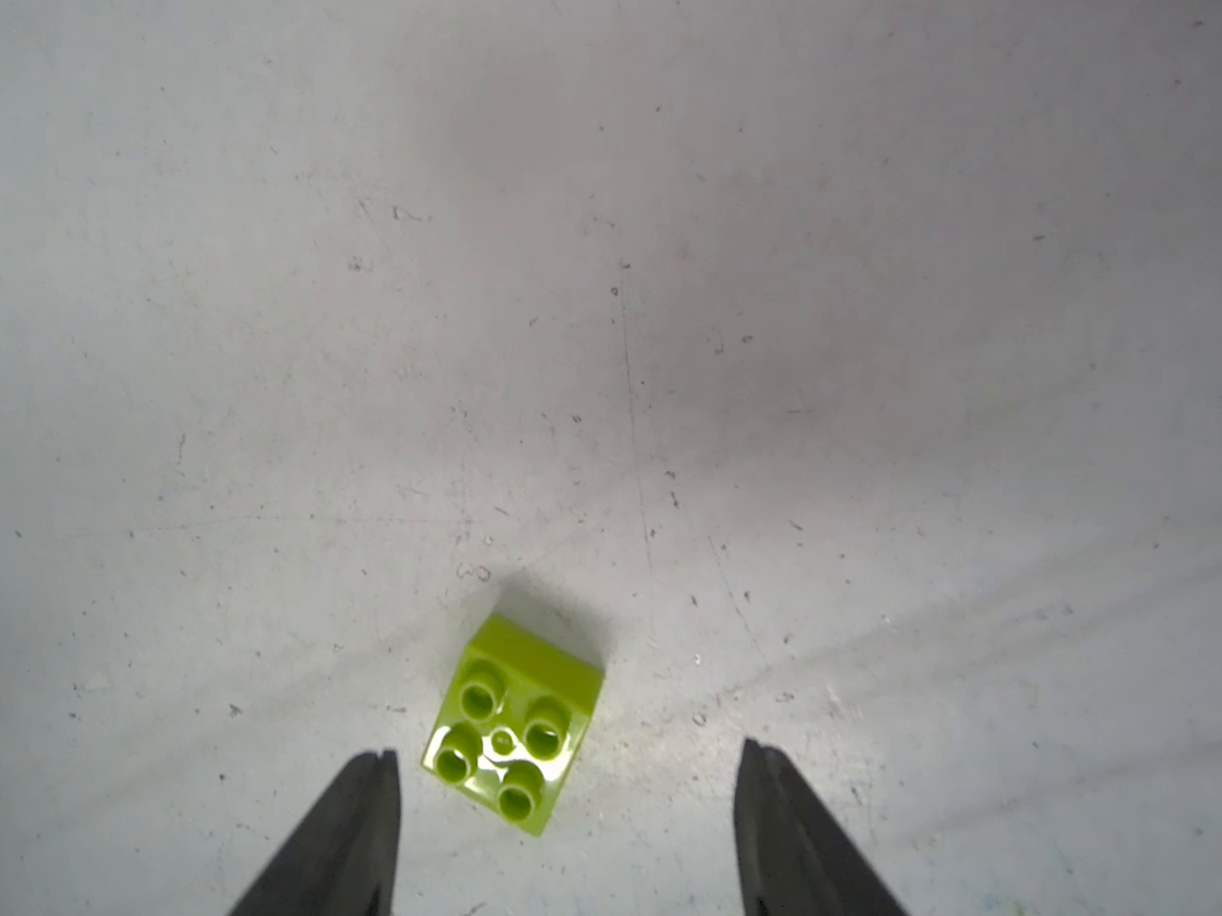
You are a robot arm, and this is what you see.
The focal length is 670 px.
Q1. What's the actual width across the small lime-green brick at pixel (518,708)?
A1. 3.0 cm.

